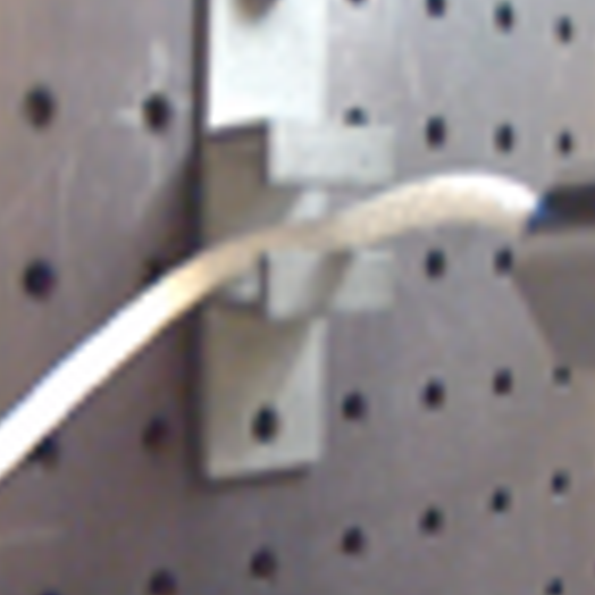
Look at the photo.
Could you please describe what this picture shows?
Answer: A blurry close-up shows a pale cable running diagonally in front of a light-coloured bracket on a grey panel dotted with holes.
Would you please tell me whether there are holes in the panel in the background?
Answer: Yes, the panel has many holes in it.
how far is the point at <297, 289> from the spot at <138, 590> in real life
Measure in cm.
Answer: 5.9 cm.
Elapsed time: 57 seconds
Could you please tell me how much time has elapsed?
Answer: The elapsed time is 57 seconds.
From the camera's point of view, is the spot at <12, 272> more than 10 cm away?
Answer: Yes.
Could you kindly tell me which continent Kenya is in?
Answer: Kenya is in Africa.
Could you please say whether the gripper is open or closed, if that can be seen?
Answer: That can't be clearly seen.
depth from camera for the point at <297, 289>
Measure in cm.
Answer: 15.9 cm.
